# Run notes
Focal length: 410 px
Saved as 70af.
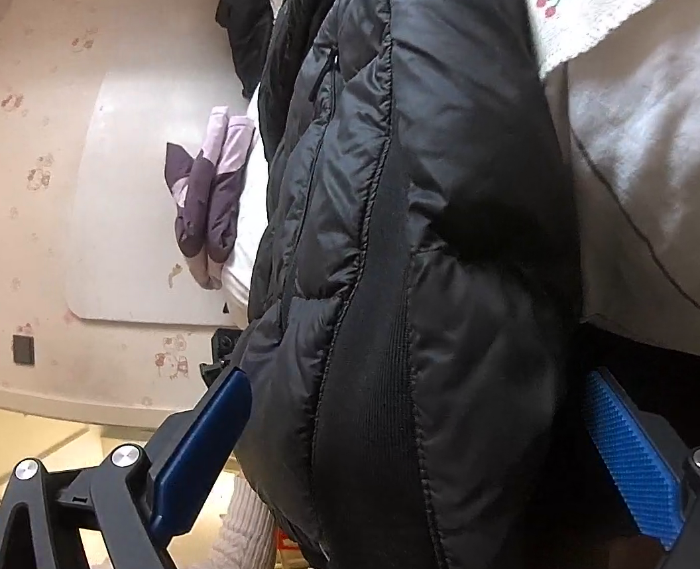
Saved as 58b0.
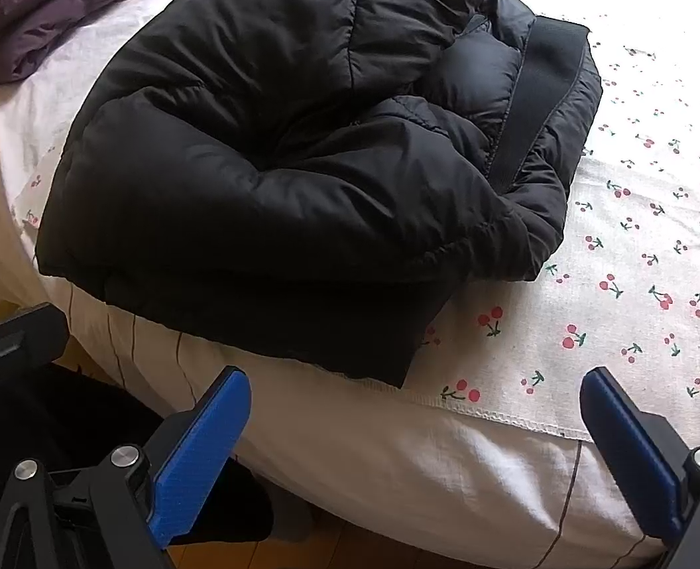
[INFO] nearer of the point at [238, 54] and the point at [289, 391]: the point at [238, 54]
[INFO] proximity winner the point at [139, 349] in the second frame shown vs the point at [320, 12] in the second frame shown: the point at [320, 12] in the second frame shown
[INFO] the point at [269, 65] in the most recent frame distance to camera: 19 cm
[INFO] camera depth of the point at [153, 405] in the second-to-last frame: 104 cm
